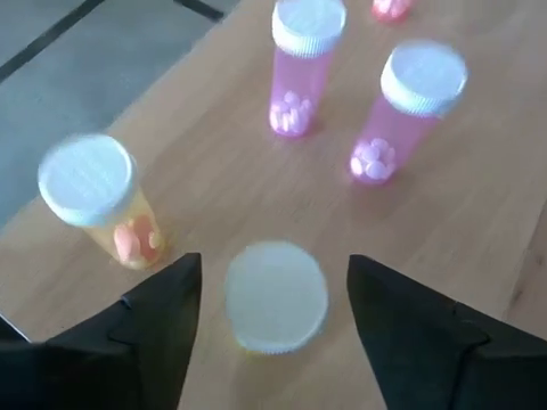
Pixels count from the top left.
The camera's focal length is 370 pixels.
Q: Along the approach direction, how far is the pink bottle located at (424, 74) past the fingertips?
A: About 3.3 cm.
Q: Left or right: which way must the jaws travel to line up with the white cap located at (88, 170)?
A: Left!
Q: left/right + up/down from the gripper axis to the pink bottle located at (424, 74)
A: Go 4.8 cm to the right and 5.5 cm up.
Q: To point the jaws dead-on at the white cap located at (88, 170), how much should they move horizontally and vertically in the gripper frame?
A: The sideways and vertical offset from the gripper's axis to the white cap located at (88, 170) is 5.6 cm to the left and 2.9 cm up.
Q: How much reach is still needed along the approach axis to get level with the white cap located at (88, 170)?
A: Approx. 0.6 cm.
